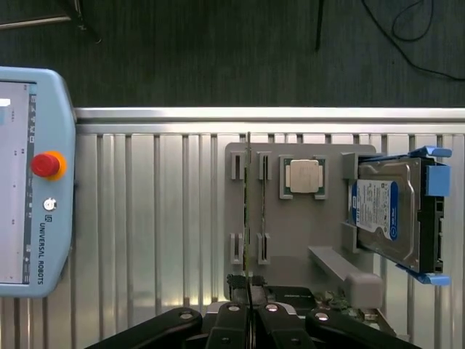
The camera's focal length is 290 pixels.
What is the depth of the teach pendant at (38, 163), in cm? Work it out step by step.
Actual span ~ 29.3 cm
Opposite edges: (38, 69), (38, 297)
Apparent span = 297 - 69 = 228 px
Depth = focal length * actual span / apparent span = 290 * 29.3 / 228 = 37.3 cm
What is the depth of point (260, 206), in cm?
39.0
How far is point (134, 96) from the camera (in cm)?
122.0
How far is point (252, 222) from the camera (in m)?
0.390
